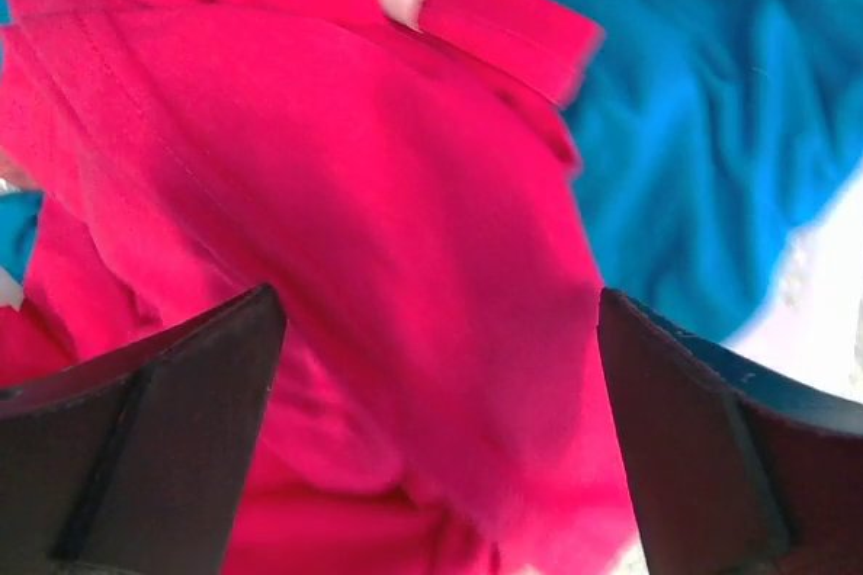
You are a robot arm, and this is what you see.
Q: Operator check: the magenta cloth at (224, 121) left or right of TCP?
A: Left.
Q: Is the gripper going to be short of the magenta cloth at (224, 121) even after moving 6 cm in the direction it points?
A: No.
